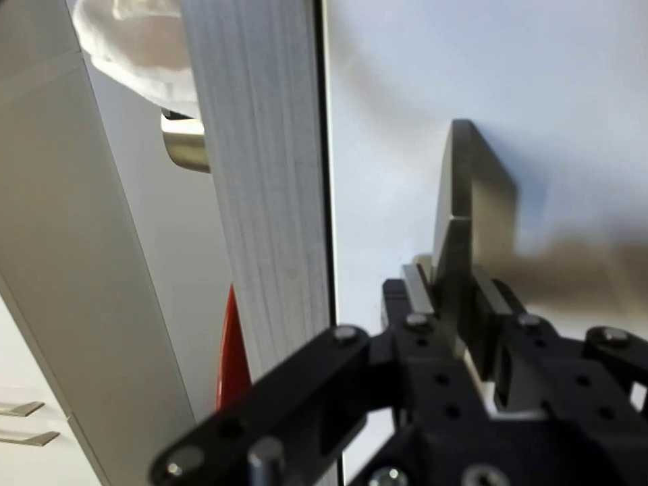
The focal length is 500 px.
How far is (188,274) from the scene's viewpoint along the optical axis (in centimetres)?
105.2

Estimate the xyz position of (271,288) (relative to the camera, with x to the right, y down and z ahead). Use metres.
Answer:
(-0.020, 0.018, 0.193)

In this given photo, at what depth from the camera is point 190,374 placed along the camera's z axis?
126.3 centimetres

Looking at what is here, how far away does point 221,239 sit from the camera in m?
0.975

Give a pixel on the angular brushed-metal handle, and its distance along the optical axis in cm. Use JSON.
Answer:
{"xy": [461, 179], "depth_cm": 13.4}

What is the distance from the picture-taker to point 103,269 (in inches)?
36.28

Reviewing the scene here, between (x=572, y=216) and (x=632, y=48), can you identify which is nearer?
(x=632, y=48)

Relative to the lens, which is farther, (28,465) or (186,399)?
(186,399)

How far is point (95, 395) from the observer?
0.937m

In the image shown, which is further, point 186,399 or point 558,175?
point 186,399

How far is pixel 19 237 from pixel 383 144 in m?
0.730

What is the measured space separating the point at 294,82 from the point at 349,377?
0.284 feet

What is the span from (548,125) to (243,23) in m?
0.091

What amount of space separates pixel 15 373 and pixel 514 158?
0.881 metres

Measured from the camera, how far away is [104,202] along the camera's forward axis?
0.906 metres

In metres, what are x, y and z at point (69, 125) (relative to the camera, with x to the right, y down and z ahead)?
(-0.398, -0.185, 0.800)

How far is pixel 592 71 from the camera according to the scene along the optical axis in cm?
12.9

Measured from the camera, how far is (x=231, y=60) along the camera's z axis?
0.476 feet
